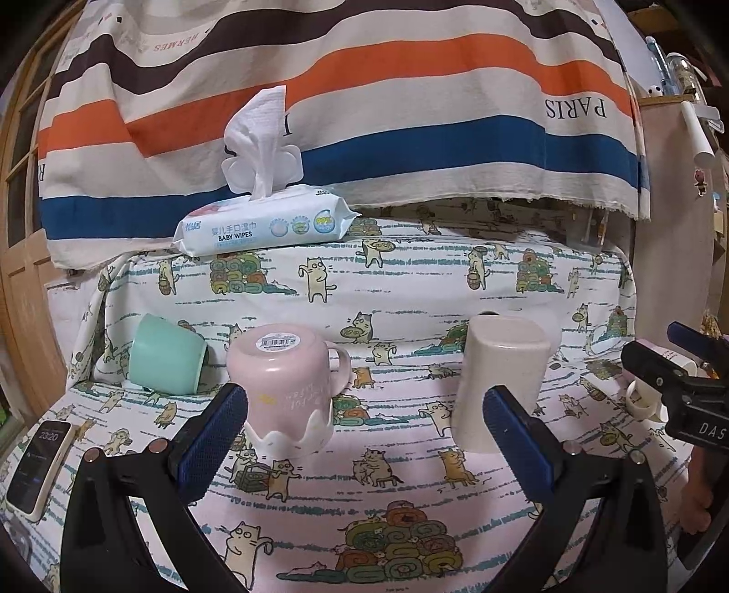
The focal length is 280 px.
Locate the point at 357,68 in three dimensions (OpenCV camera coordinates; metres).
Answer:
(-0.008, -0.317, 0.277)

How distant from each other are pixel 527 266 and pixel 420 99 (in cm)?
27.1

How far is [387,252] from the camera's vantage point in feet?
1.042

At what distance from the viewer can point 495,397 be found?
98 millimetres

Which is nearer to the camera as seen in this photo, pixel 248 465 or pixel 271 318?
pixel 248 465

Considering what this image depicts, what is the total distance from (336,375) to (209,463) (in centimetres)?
21.3

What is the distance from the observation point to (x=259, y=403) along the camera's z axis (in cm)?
18.2

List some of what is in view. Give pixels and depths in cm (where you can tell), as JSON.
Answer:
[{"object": "phone", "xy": [39, 461]}, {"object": "mint green cup", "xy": [166, 349], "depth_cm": 26.1}, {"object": "pink mug", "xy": [283, 388], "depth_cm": 18.0}, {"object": "striped cloth", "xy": [365, 91], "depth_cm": 29.5}, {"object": "beige cup", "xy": [499, 381]}]

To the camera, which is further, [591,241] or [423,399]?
[591,241]

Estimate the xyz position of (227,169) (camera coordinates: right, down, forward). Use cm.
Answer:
(-17.4, -17.3, 29.9)

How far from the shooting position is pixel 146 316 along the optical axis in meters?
0.269

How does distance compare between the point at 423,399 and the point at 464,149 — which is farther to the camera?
the point at 464,149

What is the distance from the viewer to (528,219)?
19.07 inches

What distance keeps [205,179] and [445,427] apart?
0.429 m

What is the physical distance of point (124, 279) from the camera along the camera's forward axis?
0.277m

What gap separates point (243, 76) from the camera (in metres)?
0.256

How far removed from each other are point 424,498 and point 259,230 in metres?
0.295

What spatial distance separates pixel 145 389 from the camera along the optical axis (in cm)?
26.5
